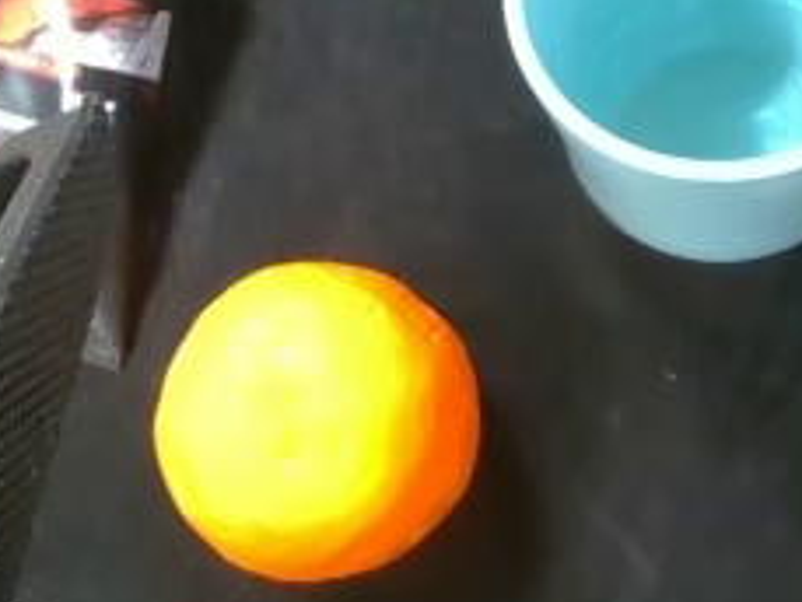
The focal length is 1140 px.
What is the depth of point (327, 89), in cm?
33.0
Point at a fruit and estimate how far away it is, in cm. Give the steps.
Location: (316, 407)
Edge pixels: (202, 534), (427, 309)
Apparent size = √((427 − 202)² + (534 − 309)²) = 318 px
Real size ≈ 6.7 cm
Distance from the camera = focal length × real size ÷ apparent size = 1140 × 6.7 ÷ 318 = 24.0 cm
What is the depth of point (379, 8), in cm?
33.2
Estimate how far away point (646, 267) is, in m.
0.294
